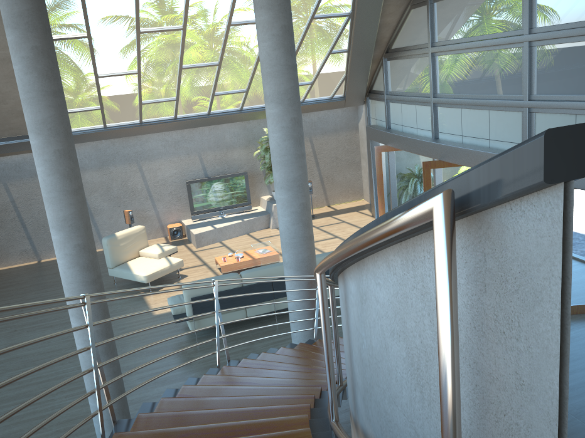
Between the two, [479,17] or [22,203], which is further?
[22,203]

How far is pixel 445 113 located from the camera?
9856 mm

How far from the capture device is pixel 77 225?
5.34 m

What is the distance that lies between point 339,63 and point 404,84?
1532 mm

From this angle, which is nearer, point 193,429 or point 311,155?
point 193,429

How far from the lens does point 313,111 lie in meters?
13.9

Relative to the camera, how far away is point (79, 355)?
18.7 feet

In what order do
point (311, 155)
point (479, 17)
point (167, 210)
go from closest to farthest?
1. point (479, 17)
2. point (167, 210)
3. point (311, 155)

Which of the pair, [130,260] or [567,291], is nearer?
[567,291]

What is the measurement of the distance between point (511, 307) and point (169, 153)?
43.7 ft

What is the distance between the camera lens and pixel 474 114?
9.03 m

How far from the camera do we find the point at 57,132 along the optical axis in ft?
16.8

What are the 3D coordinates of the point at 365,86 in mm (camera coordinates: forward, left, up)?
(13292, -1743, 3159)

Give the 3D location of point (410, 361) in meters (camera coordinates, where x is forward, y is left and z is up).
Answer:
(1.58, -0.33, -0.41)

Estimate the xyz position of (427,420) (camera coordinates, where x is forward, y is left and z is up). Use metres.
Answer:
(1.53, -0.37, -0.55)

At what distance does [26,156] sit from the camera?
12778 mm

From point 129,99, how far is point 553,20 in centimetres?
774

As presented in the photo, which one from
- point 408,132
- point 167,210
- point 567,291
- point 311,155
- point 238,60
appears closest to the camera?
point 567,291

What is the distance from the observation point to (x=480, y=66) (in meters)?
8.67

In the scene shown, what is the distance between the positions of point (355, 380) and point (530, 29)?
6.76 metres

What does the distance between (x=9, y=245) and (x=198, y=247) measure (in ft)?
14.6

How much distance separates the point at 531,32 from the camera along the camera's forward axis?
24.6ft

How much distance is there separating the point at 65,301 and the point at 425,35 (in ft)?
30.0
